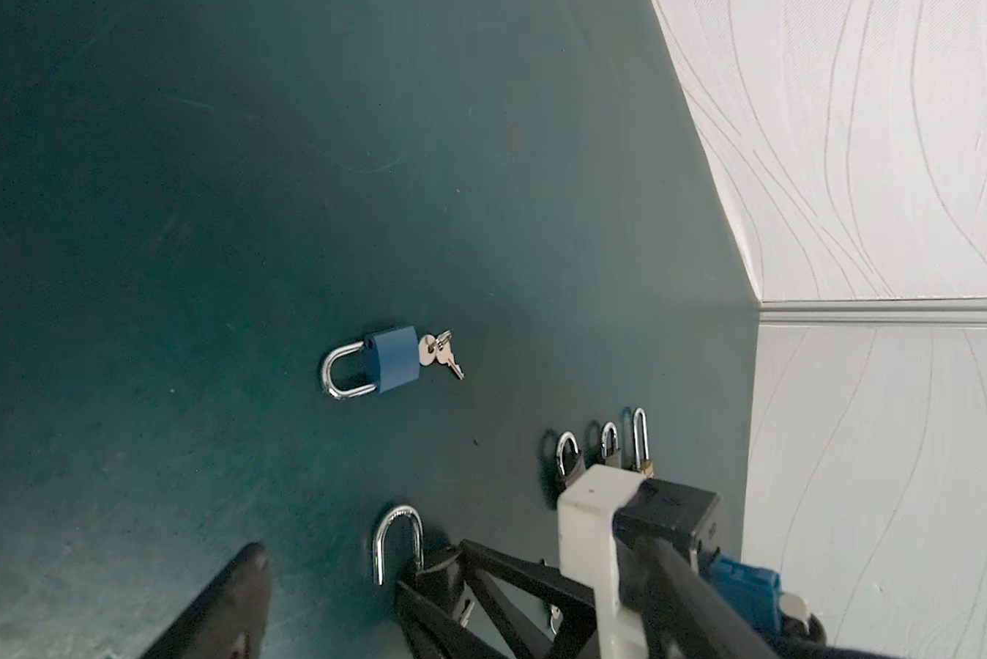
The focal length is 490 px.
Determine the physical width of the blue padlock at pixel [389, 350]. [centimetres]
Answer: About 2.3 centimetres.
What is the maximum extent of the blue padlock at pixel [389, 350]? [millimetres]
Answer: About 46 millimetres.
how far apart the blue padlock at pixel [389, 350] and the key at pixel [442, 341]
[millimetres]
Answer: About 43 millimetres.
